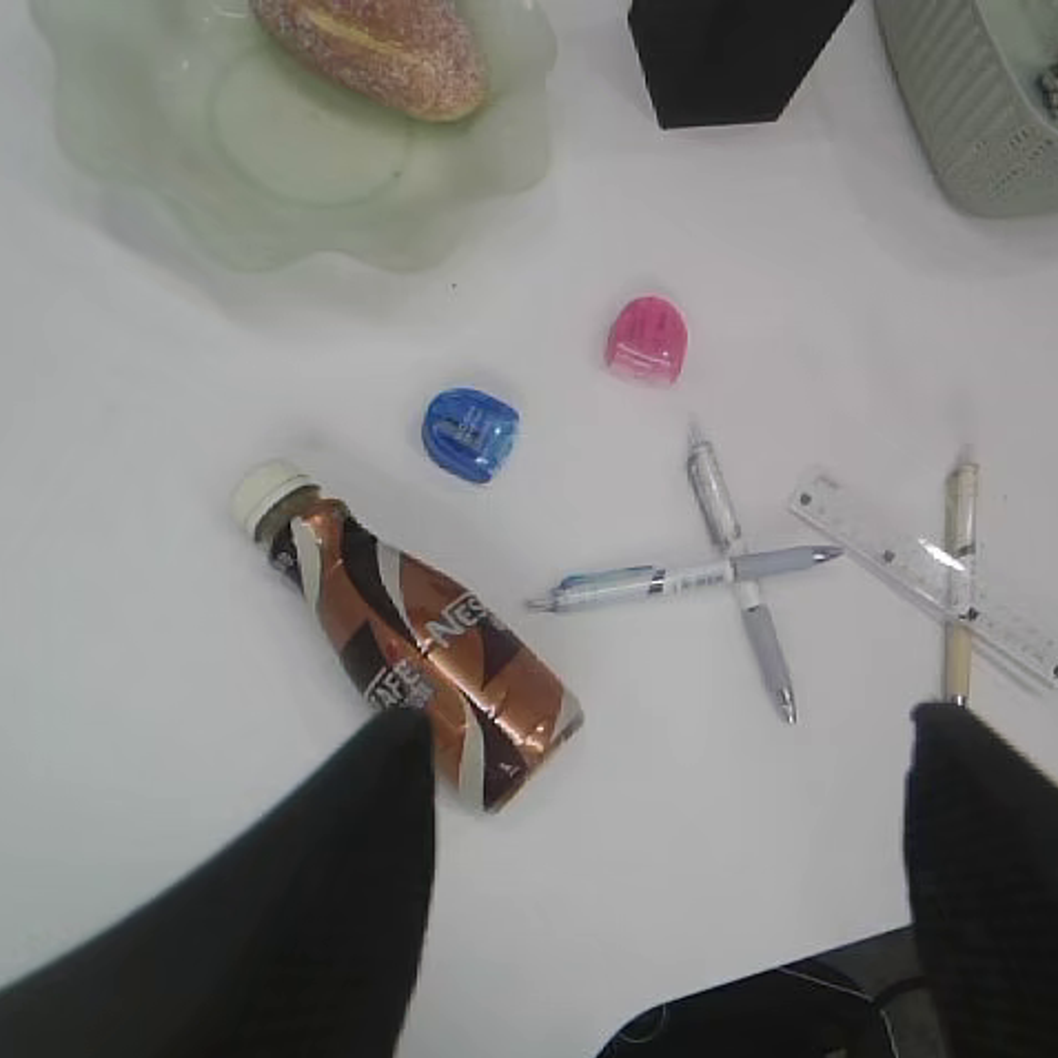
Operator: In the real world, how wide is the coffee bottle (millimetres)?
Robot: I'd put it at 53 mm.
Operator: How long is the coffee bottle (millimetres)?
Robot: Approximately 164 mm.
